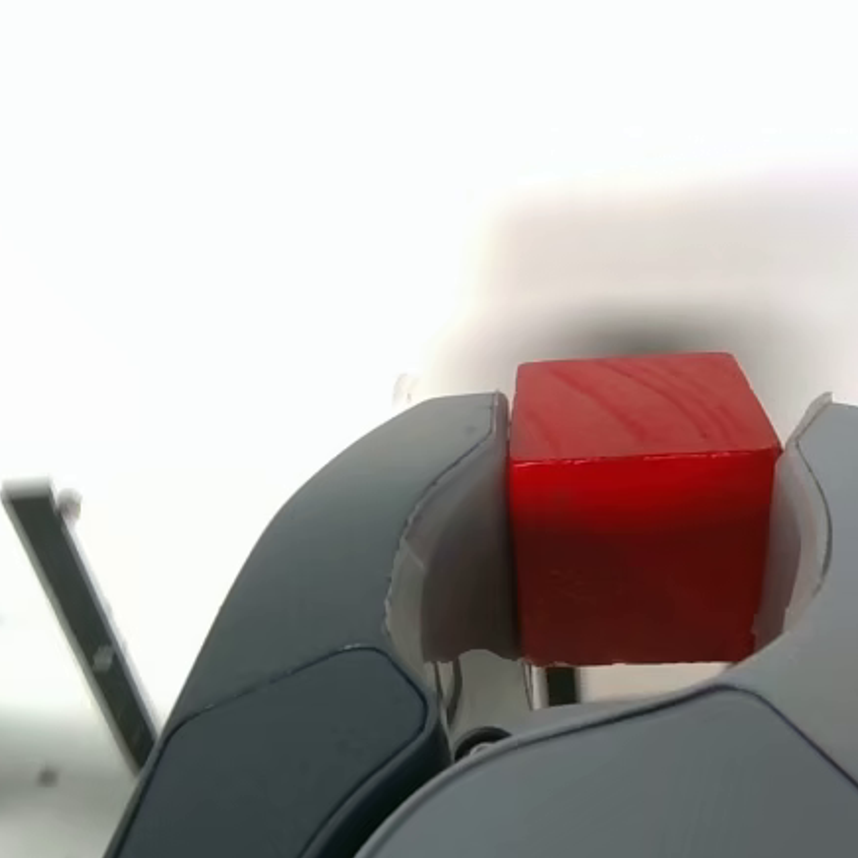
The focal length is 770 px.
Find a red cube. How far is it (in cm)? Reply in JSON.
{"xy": [642, 457], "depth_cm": 10.7}
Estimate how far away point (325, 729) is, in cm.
6.8
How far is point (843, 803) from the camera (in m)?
0.05
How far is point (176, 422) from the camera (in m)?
0.27
